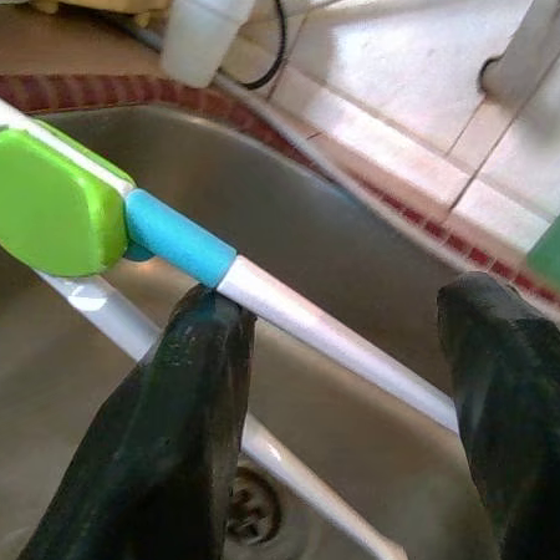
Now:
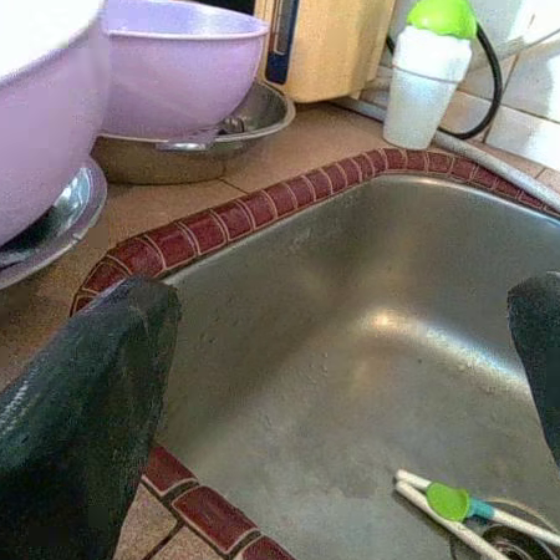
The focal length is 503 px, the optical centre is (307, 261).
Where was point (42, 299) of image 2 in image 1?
out of view
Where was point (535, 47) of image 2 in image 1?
[321, 11]
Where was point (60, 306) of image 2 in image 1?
out of view
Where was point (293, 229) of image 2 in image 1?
hidden
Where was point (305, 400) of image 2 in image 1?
[34, 345]
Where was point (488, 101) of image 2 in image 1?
[273, 56]
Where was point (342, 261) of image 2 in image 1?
hidden
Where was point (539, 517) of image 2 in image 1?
hidden
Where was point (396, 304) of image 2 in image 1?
hidden
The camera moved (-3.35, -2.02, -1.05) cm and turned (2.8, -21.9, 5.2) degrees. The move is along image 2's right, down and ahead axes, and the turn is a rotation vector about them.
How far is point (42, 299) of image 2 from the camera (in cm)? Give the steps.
Match in image 1: out of view, so can't triangulate
Depth ~ 16.1 cm
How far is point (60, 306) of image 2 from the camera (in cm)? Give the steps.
Match in image 1: out of view, so can't triangulate
Depth ~ 16.0 cm
